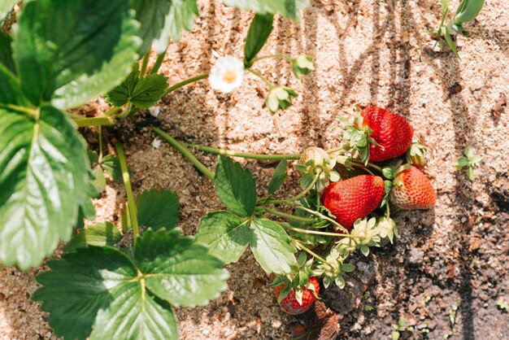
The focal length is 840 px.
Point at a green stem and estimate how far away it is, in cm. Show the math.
Pixel: (244, 154)
Edge pixels: (187, 145), (299, 158)
Size in pixels = sqrt((299 - 187)^2 + (158 - 145)^2) = 113 px
Actual size: about 7.1 cm
Depth = focal length * actual size / size in pixels = 840 * 7.1 / 113 = 52.8 cm
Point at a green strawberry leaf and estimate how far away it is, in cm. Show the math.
Pixel: (179, 268)
Edge pixels: (137, 242), (219, 293)
Size in pixels = sqrt((219 - 137)^2 + (293 - 242)^2) = 97 px
Actual size: about 5.1 cm
Depth = focal length * actual size / size in pixels = 840 * 5.1 / 97 = 44.2 cm
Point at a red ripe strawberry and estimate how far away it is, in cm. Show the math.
Pixel: (353, 198)
Edge pixels: (328, 209), (383, 185)
Size in pixels = sqrt((383 - 328)^2 + (209 - 185)^2) = 60 px
Actual size: about 3.7 cm
Depth = focal length * actual size / size in pixels = 840 * 3.7 / 60 = 51.8 cm
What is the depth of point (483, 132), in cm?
55.1
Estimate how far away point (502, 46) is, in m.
0.555
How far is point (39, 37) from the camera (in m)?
0.406
